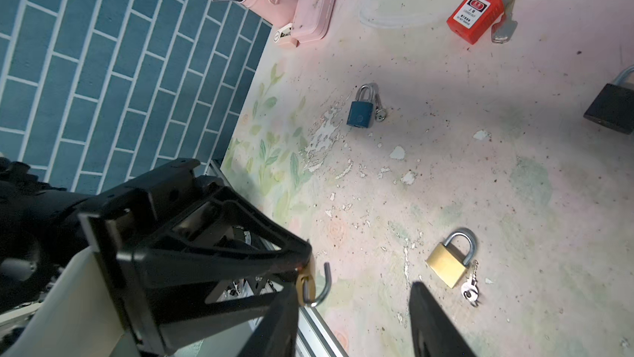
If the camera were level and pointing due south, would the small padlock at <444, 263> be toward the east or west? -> West
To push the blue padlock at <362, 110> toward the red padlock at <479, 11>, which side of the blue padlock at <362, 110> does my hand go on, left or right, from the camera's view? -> Left
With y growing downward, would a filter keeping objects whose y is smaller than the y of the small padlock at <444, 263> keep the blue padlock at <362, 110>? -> Yes
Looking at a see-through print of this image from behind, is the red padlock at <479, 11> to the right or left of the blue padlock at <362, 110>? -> Left
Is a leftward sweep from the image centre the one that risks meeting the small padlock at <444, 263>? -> No
